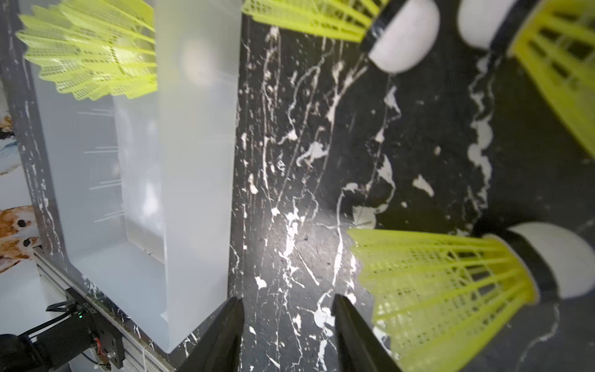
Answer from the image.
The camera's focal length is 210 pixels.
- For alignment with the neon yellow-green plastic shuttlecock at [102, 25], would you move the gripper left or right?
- Left.
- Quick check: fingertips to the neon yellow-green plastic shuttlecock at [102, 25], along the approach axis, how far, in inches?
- ~3in.
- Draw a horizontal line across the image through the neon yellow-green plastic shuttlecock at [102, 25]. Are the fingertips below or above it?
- Below.
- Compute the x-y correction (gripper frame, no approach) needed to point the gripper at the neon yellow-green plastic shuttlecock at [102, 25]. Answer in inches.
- 4in to the left; 4in up.
